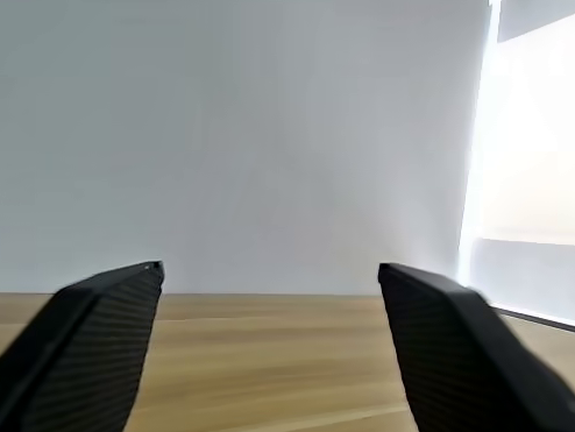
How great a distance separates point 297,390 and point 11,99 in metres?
0.582

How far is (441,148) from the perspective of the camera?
87.0 cm

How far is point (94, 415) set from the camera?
61 millimetres

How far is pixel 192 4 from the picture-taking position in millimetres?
616

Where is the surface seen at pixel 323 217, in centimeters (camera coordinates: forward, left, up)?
(75.5, -7.5, -0.3)

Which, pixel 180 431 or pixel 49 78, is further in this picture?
pixel 49 78

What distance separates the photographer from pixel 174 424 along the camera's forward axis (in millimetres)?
276

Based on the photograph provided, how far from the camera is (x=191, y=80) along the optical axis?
0.624m

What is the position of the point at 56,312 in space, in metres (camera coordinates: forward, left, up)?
(0.059, 0.041, -0.017)

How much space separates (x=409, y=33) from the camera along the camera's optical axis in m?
0.811

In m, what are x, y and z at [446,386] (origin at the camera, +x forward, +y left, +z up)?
(0.067, -0.030, -0.032)

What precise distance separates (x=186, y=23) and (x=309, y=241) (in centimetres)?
46.2

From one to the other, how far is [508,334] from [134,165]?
0.622 meters

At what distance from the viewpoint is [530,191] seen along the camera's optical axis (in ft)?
2.754

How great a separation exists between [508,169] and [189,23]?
0.768 meters

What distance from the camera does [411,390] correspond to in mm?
81

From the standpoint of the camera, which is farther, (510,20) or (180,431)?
(510,20)

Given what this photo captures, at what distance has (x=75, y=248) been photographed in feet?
1.860

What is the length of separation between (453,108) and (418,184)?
0.200m

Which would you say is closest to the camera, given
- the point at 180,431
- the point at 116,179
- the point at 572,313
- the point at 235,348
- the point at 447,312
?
the point at 447,312

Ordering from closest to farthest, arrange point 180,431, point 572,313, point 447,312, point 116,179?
point 447,312
point 180,431
point 116,179
point 572,313

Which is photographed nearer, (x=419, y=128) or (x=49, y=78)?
(x=49, y=78)

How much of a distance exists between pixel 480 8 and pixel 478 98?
205 mm
